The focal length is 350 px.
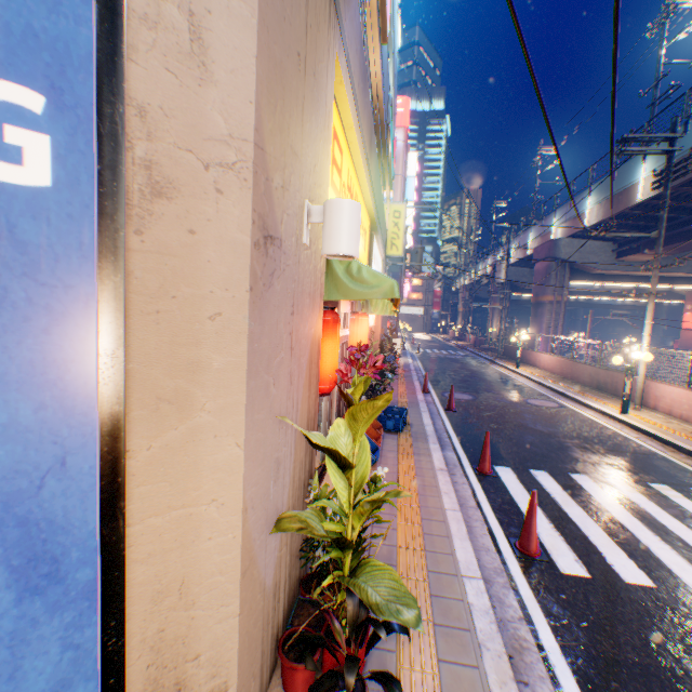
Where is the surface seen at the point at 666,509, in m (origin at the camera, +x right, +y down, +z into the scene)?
(5.54, 2.83, 5.98)

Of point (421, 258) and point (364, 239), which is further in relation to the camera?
point (421, 258)

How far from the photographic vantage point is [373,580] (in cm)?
245

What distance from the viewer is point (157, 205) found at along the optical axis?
1510 millimetres

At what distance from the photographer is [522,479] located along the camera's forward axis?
684 cm

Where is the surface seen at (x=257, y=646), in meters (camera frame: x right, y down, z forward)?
(-0.59, 2.00, 2.30)

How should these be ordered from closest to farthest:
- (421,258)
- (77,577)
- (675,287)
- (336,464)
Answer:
(77,577)
(336,464)
(421,258)
(675,287)

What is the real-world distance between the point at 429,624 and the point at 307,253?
354 cm

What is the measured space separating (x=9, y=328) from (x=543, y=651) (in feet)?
15.3

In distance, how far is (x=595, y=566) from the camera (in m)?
4.46

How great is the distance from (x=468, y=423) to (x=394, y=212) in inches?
425

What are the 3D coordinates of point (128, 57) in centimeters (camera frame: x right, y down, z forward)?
(-88, -116, 139)

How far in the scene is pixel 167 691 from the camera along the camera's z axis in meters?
1.76

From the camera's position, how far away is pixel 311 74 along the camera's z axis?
8.59ft

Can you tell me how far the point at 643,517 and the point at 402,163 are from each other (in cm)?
5122

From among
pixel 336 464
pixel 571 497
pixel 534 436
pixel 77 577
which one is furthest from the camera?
pixel 534 436

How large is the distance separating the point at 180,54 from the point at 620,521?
25.2 ft

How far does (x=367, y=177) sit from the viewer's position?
6.66 metres

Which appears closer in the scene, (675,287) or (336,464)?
(336,464)

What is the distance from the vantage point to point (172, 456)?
166 cm

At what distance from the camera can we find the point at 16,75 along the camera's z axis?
41.8 inches

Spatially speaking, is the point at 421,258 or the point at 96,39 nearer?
the point at 96,39

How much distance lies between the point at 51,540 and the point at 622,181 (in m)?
25.9
